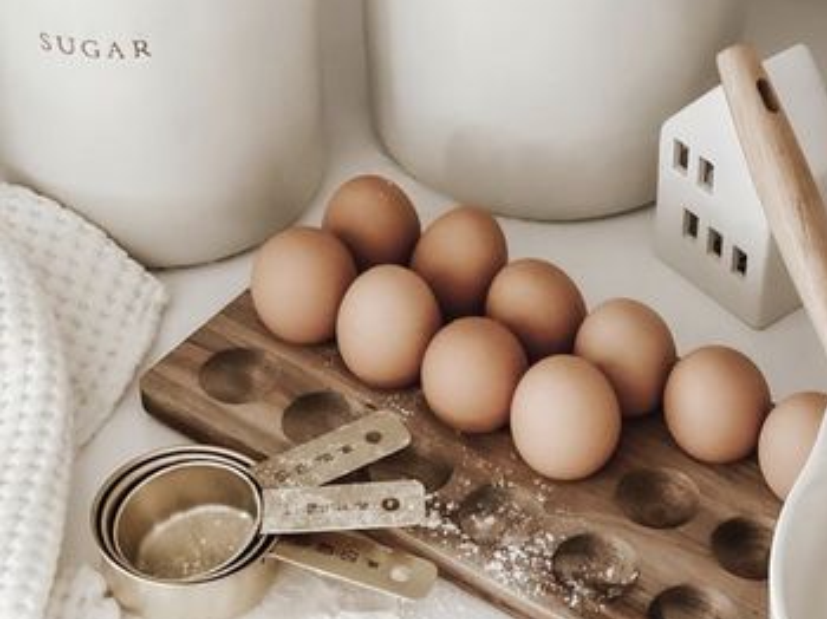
[request] What's the grasp width for the brown egg at [565, 419]?
[reply] 0.05 m
[request] Along its longest axis, how long is the metal measuring cup at [237, 516]?
[reply] 0.14 m
[request] what depth is the metal measuring cup at [237, 516] at
[reply] 1.35 m
[request] What's the range from the camera to the wooden egg holder tray?
[reply] 1.33 m
